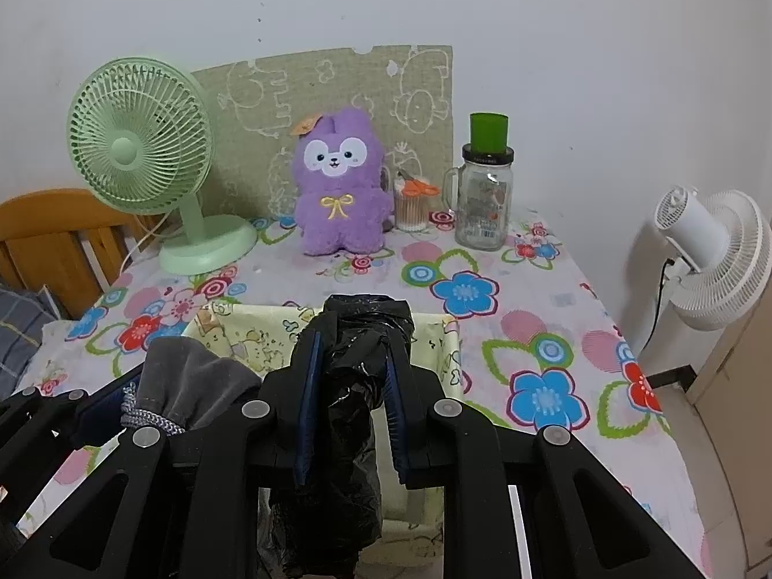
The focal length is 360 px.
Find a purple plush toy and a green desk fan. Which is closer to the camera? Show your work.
Purple plush toy: at (340, 210), depth ~ 48.2 cm
Green desk fan: at (141, 136), depth ~ 35.3 cm
Comparison: 35.3 < 48.2
Answer: green desk fan
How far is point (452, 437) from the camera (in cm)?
6.9
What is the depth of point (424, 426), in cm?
7.3
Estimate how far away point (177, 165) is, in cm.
38.7
